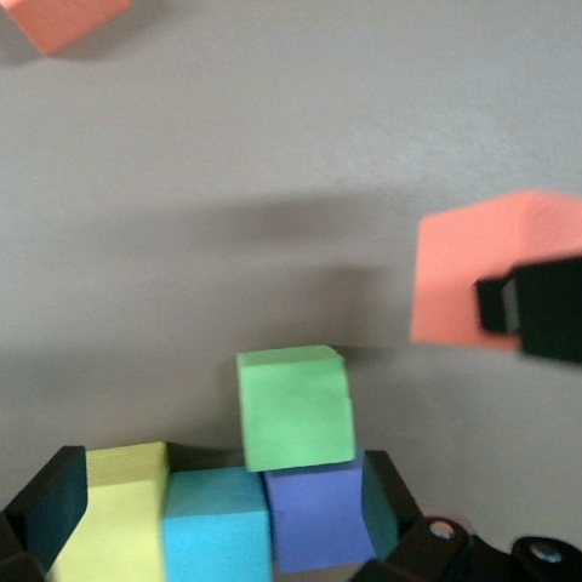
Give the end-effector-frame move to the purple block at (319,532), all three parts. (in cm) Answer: 4.7cm right, 8.3cm down, 9.8cm forward
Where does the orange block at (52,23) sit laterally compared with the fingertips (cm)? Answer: 10.6cm left
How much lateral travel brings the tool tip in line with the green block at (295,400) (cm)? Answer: 3.3cm right
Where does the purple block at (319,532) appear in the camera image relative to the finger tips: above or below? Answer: below
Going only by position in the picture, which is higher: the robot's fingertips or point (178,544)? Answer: the robot's fingertips
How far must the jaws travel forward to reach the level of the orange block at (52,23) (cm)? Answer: approx. 12.2cm
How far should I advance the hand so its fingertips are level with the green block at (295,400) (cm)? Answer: approx. 9.7cm
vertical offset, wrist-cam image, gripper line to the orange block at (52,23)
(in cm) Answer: 20.9cm up
